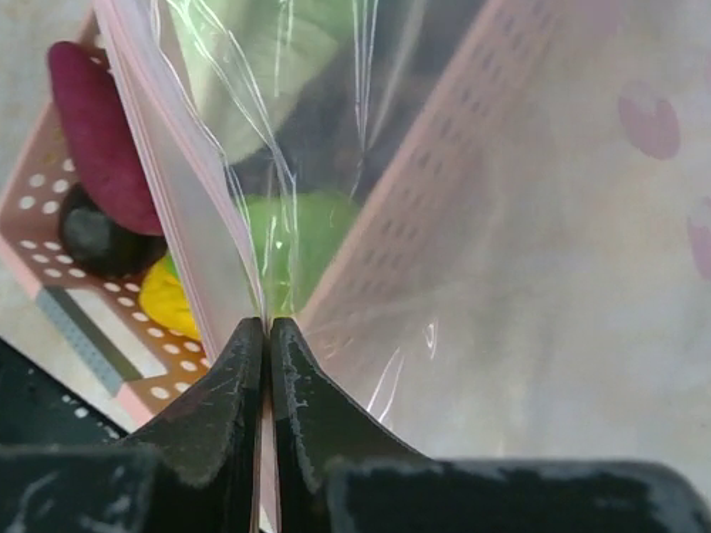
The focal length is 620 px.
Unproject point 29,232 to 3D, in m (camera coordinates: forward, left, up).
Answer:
(0.339, 0.191, 0.020)

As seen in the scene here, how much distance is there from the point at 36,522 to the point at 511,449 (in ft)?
0.891

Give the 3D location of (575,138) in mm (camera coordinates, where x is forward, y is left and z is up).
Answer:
(277, -94, 56)

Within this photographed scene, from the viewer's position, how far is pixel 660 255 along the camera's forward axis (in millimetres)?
260

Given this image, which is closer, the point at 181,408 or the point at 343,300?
the point at 181,408

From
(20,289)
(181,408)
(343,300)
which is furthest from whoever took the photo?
(20,289)

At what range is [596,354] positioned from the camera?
267 millimetres

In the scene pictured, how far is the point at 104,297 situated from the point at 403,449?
283 millimetres

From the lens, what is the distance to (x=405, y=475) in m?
0.033

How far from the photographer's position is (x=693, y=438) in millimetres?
251

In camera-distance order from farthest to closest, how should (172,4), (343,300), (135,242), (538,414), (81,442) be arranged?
(81,442) → (135,242) → (538,414) → (343,300) → (172,4)

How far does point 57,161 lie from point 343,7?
20.2cm

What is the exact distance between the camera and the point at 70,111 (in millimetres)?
292

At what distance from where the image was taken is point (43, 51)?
0.459m

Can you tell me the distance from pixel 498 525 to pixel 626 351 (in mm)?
252

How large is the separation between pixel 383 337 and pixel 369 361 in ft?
0.045

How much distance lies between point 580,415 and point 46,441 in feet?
1.143

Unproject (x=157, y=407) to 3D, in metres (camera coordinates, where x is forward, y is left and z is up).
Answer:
(0.274, 0.091, -0.064)

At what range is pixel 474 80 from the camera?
236mm

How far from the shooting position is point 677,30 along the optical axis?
0.862 ft

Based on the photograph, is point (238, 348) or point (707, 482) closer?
point (238, 348)

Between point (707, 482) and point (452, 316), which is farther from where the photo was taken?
point (452, 316)

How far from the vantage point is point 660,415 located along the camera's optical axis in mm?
256
